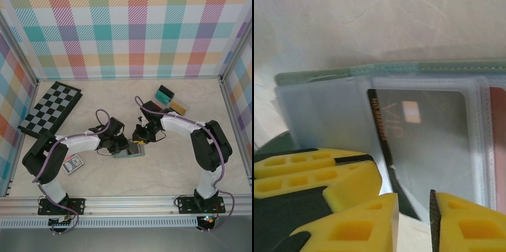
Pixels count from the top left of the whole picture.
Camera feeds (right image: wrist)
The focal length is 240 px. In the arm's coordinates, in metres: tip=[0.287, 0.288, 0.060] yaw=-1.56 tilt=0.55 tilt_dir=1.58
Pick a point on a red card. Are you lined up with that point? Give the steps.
Red card: at (498, 144)
Spot straight below the gripper: (448, 161)
Gap right in the picture ≈ 0.021 m
Gap up in the picture ≈ 0.015 m
Picture right, in the arm's axes = (cos(yaw), sin(yaw)) = (cos(-1.56), sin(-1.56)) = (0.011, -1.000)
Picture up, in the arm's axes = (-sin(yaw), cos(yaw)) = (1.000, 0.011)
Move = gap right × picture right + gap up × picture up = 0.021 × (0.011, -1.000) + 0.015 × (1.000, 0.011) = (0.015, -0.021) m
Goal = tip + move = (0.287, 0.288) + (0.015, -0.021) = (0.302, 0.267) m
Length of the move = √(0.015² + (-0.021)²) = 0.026 m
Lined up (within 0.02 m)? 0.026 ≥ 0.02, so no
